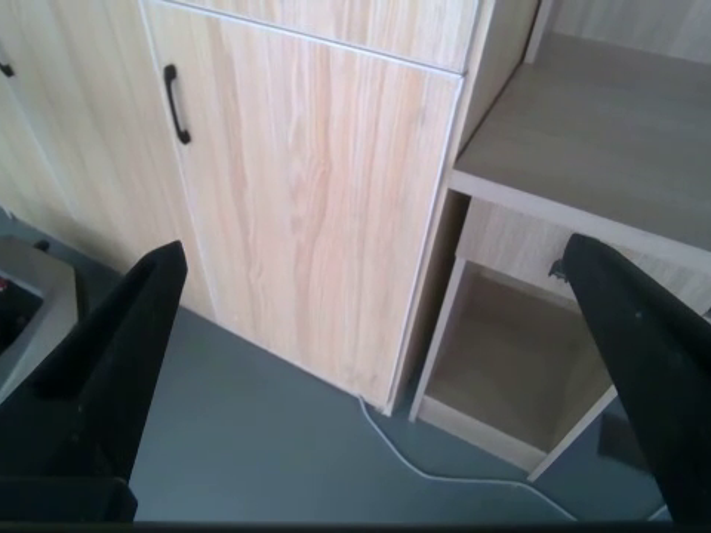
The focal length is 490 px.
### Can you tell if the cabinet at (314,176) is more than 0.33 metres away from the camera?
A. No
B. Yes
B

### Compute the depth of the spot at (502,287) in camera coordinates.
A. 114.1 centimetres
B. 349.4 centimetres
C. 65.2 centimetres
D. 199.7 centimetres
A

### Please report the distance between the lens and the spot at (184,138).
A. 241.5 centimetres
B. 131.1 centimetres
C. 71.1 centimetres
C

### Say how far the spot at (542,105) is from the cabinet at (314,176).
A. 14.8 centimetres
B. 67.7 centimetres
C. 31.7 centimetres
C

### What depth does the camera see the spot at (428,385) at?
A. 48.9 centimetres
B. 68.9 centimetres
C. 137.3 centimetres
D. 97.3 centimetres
D

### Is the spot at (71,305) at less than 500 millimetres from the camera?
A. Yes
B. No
B

